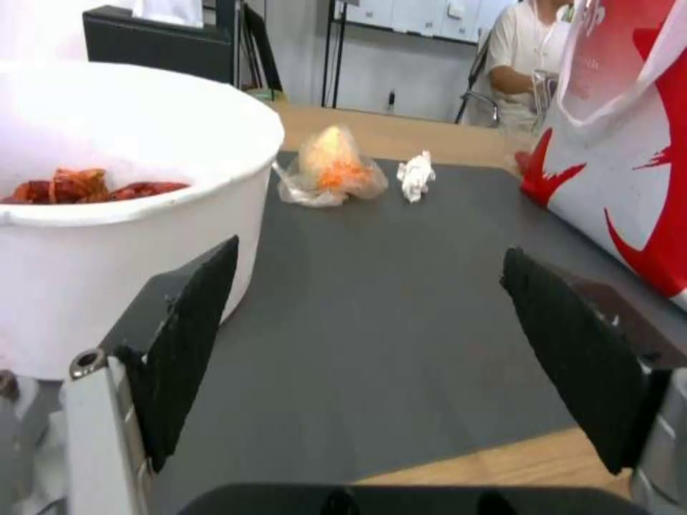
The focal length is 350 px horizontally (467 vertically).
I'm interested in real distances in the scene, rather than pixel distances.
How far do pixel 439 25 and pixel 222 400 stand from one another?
3.24m

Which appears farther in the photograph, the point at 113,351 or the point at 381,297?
the point at 381,297

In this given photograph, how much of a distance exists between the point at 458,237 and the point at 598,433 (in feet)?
1.06

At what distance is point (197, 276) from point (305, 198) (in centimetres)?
28.9

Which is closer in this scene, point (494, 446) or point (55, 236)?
point (55, 236)

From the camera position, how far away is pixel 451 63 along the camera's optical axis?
3.26 meters

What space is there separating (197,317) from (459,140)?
72.2 cm

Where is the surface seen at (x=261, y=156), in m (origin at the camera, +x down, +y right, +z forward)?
(-0.046, -0.049, 0.208)

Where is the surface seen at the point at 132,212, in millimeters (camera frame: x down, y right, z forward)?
(-15, -89, 146)

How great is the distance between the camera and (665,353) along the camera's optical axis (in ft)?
0.25

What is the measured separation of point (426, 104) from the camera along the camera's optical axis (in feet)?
10.99

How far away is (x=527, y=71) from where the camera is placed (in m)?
1.95

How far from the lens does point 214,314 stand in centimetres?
10.8

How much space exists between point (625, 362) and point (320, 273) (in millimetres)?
242

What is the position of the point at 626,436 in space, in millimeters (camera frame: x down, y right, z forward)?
(30, 65, 79)

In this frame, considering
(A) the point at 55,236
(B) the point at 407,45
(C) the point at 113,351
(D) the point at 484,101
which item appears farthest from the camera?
(B) the point at 407,45

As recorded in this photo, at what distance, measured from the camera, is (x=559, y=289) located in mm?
98

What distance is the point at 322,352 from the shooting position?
0.24 metres

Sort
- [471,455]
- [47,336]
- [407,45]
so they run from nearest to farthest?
[47,336] → [471,455] → [407,45]

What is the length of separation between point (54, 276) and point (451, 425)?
0.22 metres

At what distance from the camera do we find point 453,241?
390 mm

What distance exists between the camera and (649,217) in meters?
0.36

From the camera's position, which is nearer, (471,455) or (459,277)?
(471,455)
